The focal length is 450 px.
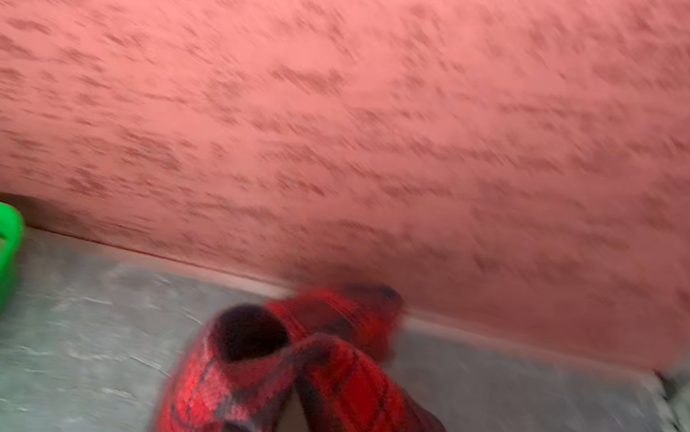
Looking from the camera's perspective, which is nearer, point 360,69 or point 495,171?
point 360,69

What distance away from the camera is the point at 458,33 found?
37.9 cm

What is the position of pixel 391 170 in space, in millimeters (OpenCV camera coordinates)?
(44, -47, 489)

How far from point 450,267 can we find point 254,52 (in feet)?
1.09

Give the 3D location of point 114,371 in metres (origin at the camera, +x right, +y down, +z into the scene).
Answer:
(-0.285, 0.178, 0.547)

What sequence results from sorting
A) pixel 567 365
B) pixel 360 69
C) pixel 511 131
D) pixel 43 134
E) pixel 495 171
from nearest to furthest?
pixel 360 69 → pixel 511 131 → pixel 495 171 → pixel 43 134 → pixel 567 365

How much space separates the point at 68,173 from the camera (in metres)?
0.57

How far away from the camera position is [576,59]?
38.9cm

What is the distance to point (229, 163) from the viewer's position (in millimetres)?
513

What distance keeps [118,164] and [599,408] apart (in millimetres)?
618

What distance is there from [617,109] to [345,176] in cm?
24.2

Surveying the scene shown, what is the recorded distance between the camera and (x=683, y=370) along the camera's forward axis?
0.64 metres

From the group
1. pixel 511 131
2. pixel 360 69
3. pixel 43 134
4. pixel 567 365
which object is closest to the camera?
pixel 360 69

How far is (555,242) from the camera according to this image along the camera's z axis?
21.03 inches

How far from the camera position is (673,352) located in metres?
0.63

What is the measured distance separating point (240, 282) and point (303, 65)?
341mm

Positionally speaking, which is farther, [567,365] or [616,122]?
[567,365]

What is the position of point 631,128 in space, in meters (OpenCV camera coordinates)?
(0.234, -0.074, 0.430)

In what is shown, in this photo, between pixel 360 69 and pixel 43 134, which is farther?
pixel 43 134

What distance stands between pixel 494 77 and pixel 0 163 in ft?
2.14

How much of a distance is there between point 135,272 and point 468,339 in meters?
0.45

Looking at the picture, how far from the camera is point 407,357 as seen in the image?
61.2 cm

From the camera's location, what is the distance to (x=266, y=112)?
1.491ft
